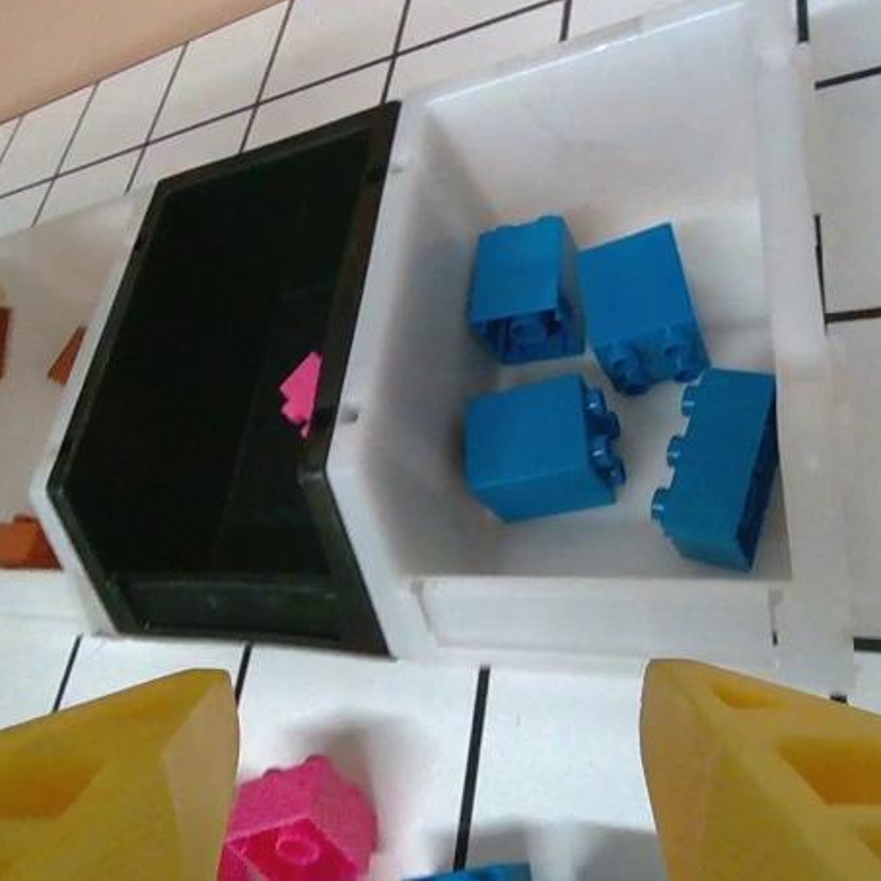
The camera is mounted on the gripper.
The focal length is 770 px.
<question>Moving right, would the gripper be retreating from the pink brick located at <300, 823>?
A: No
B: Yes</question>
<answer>B</answer>
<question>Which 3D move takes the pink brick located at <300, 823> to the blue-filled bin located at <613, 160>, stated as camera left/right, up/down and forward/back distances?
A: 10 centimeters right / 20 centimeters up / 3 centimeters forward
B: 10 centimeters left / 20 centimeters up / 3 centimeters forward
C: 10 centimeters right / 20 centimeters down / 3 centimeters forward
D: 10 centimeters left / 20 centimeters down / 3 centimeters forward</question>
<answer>A</answer>
